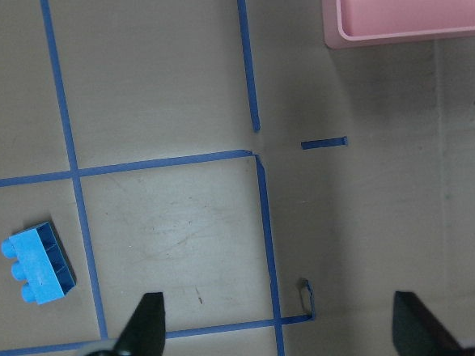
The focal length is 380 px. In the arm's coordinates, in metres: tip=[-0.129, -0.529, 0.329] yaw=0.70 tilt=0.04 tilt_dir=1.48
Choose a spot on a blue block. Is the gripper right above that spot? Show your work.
Blue block: pixel (40, 264)
Spot straight below the gripper: (256, 185)
Gap right in the image ≈ -0.273 m
Gap up in the image ≈ -0.092 m
Image right, in the arm's axes = (cos(yaw), sin(yaw)) = (cos(0.70), sin(0.70)) = (0.765, 0.644)
Image up, in the arm's axes = (-sin(yaw), cos(yaw)) = (-0.644, 0.765)
Move = gap right × image right + gap up × image up = -0.273 × (0.765, 0.644) + (-0.092) × (-0.644, 0.765) = (-0.150, -0.246) m
New position = tip + move = (-0.129, -0.529) + (-0.150, -0.246) = (-0.279, -0.775) m
Distance to move = √((-0.150)² + (-0.246)²) = 0.288 m
Lined up (within 0.02 m)? 0.288 ≥ 0.02, so no
